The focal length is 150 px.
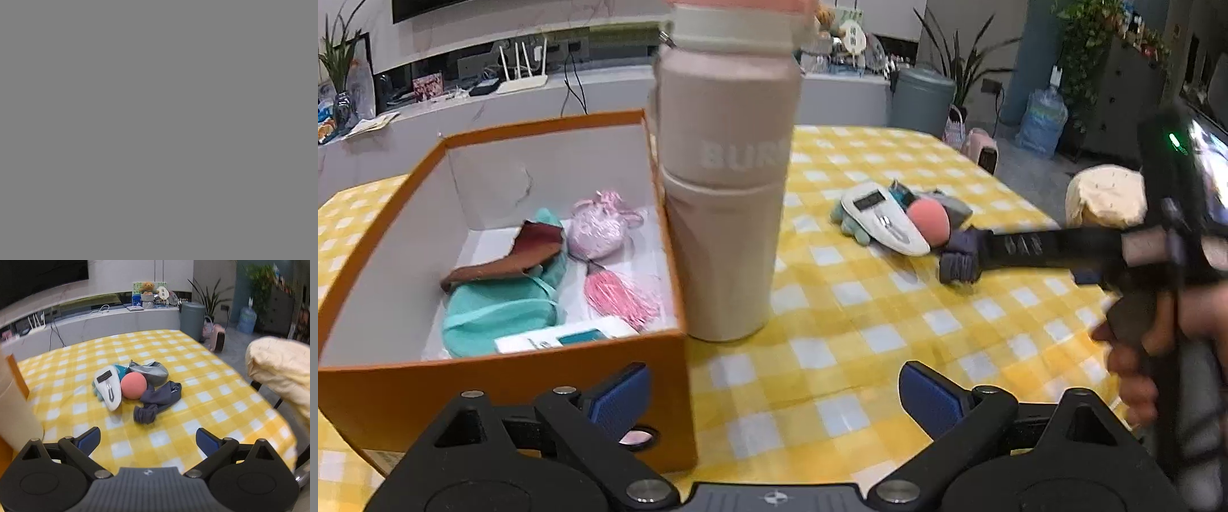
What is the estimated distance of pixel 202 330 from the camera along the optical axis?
1.487 metres

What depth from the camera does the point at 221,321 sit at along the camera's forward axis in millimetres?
2032

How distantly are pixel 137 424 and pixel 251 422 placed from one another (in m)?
0.198

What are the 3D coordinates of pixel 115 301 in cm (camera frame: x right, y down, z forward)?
(-40.9, -91.0, 145.5)

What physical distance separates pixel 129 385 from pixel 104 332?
128.6 centimetres

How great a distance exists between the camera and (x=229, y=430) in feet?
0.724

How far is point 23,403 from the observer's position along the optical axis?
16.3 cm

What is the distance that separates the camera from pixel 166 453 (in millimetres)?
193

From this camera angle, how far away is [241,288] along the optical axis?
176.0 centimetres

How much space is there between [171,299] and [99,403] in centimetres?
164.7

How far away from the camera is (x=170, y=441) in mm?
210

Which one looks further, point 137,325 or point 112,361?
point 137,325

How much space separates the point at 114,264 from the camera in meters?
1.184

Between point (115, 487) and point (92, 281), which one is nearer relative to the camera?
point (115, 487)

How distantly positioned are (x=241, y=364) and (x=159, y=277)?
1253 millimetres

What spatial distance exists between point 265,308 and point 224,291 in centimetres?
78.5

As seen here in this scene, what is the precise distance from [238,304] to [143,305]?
1535mm

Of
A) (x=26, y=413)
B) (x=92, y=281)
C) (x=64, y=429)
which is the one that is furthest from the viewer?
(x=92, y=281)

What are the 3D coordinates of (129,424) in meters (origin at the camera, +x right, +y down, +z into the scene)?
(-0.039, 0.059, 0.231)

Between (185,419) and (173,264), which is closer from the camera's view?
(185,419)

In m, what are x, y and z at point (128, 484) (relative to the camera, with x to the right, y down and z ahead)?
(-0.009, 0.035, 0.048)

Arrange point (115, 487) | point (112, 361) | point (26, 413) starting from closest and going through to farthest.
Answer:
point (115, 487) < point (26, 413) < point (112, 361)

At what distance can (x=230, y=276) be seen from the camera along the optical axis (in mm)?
1607
